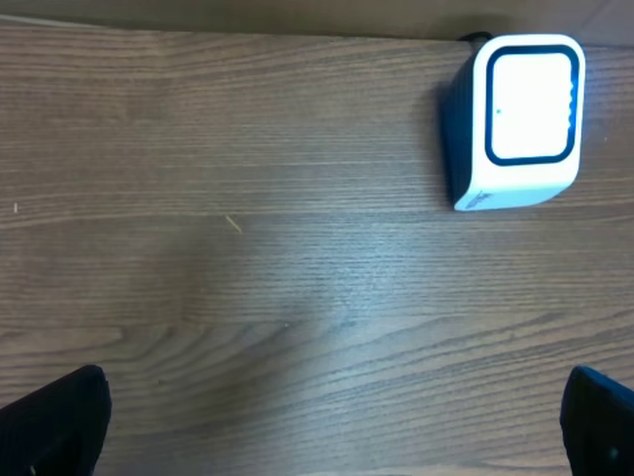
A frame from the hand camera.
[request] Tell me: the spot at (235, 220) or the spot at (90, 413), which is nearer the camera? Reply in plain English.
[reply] The spot at (90, 413), it seems.
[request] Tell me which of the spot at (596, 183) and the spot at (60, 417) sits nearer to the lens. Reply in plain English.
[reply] Closer: the spot at (60, 417)
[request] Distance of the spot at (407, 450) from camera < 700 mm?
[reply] yes
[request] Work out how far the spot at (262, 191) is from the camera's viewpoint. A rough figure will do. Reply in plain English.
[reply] It's 368 mm away.
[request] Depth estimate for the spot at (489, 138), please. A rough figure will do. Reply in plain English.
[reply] 315 mm.
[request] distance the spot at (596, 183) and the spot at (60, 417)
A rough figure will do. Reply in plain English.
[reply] 449 mm or so.
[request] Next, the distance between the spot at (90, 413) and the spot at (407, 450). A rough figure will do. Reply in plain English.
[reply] Roughly 318 mm.
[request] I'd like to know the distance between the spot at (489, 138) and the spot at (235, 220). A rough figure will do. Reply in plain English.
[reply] About 211 mm apart.
